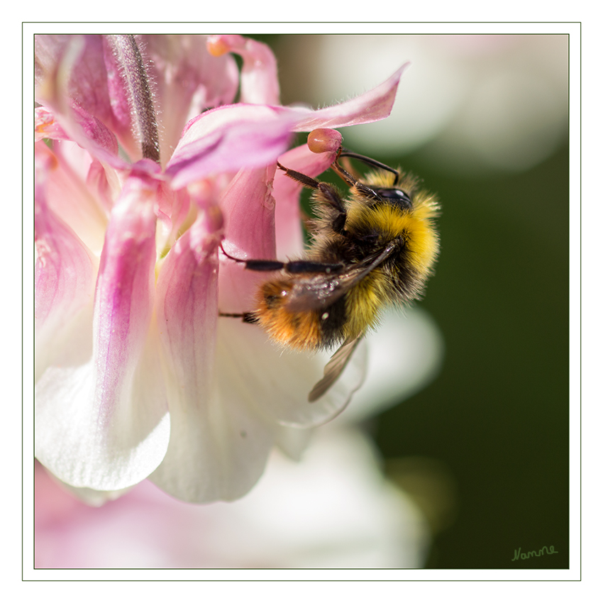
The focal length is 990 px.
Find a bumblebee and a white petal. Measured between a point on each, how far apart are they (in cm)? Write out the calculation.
Bumblebee: at (350, 262), depth ≈ 6.6 cm
White petal: at (97, 437), depth ≈ 5.9 cm
Difference across the image ≈ 1.9 cm
Depth difference = 6.6 - 5.9 = 0.7 cm
Straight-line distance = √(difference across the image² + depth difference²) = √(1.9² + 0.7²) = 2.0 cm
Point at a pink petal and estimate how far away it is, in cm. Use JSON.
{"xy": [118, 369], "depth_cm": 5.8}
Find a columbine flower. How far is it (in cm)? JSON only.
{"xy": [167, 262], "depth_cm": 5.9}
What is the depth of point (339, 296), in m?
0.064
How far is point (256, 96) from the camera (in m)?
0.070
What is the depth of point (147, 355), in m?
0.060
